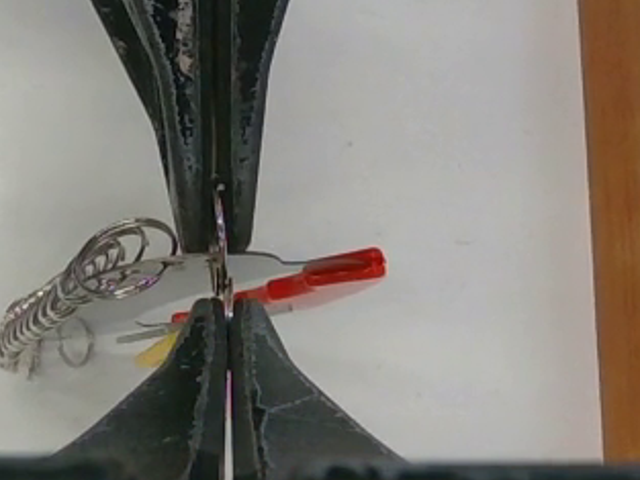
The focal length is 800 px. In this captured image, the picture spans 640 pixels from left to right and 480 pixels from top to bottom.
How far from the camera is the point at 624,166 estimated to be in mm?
396

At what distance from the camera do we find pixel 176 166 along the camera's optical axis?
0.466 ft

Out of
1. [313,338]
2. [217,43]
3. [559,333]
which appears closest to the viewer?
[217,43]

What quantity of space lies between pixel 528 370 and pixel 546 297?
3.8 cm

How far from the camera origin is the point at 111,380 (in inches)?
11.76

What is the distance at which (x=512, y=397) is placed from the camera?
0.371m

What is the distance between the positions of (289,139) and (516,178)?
0.119m

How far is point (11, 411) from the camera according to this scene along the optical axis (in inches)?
11.08

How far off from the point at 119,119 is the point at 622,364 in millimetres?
252

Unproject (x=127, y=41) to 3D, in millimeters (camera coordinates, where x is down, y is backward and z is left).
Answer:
(-42, -165, 41)

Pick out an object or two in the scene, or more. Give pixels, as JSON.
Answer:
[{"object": "red-tagged key", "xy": [320, 268]}]

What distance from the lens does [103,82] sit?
1.058ft

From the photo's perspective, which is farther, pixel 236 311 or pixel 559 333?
pixel 559 333

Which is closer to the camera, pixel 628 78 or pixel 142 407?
pixel 142 407

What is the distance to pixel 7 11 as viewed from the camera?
31.2 centimetres

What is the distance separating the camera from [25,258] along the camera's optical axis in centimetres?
29.5

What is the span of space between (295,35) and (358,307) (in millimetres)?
127

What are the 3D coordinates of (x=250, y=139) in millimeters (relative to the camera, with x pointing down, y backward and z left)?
(-18, -142, 13)
